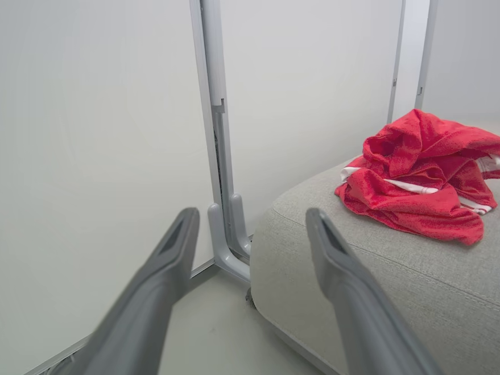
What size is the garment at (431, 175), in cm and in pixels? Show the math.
Real size ~ 19.4 cm
Edge pixels: (363, 148), (495, 202)
Apparent size = sqrt((495 - 363)**2 + (202 - 148)**2) = 143 px
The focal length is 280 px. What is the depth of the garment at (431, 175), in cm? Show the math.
Depth = focal length * real size / apparent size = 280 * 19.4 / 143 = 38.0 cm
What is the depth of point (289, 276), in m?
0.46
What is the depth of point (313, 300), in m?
0.43
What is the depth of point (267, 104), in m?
0.80
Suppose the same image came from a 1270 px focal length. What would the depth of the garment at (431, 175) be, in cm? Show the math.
Depth = focal length * real size / apparent size = 1270 * 19.4 / 143 = 172.3 cm
